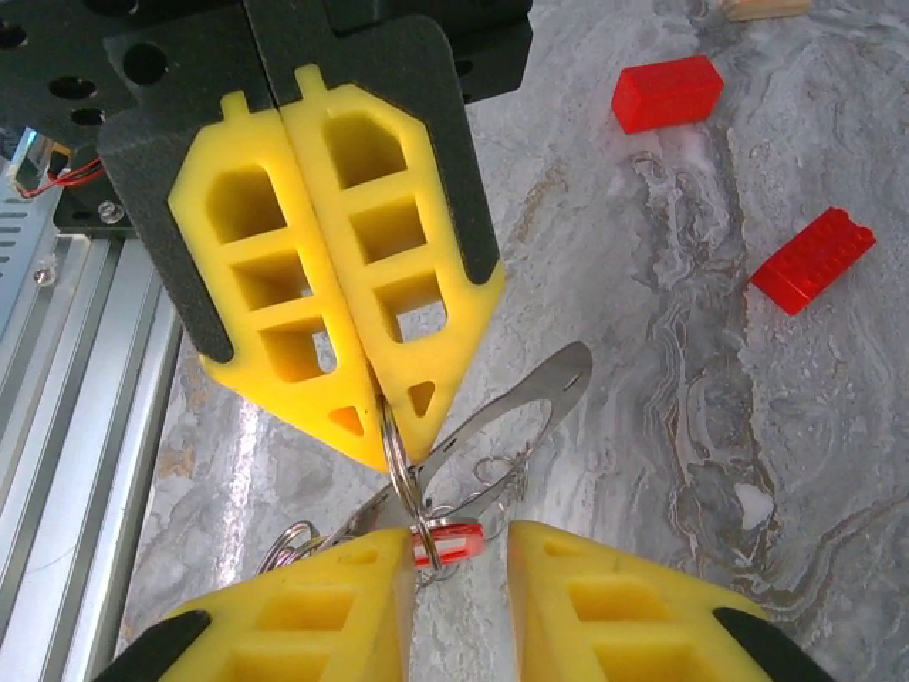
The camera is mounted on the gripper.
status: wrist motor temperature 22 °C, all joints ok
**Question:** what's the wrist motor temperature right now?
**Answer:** the wrist motor is at 22 °c.

**Question:** Is the flat silvery blade at pixel (540,395) leftward or rightward of the gripper?
**Answer:** Right.

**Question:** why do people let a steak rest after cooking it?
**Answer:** resting helps the meat hold on to its juices so less runs out when you cut it.

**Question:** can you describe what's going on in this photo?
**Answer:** two grippers with yellow fingers are meeting over a grey marbled work surface, the upper one closed and the lower one open. near their tips are some metal rings, a small red piece and a flat silvery item with a long cutout. two red bricks sit off to the right, and metal rails run along the left edge.

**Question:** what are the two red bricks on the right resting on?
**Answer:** a grey marbled surface

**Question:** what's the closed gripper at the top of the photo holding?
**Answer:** it's pinching a thin metal ring between its yellow fingertips.

**Question:** How far must the jaws travel forward to reach the level of the flat silvery blade at pixel (540,395)?
**Answer:** 6.9 inches.

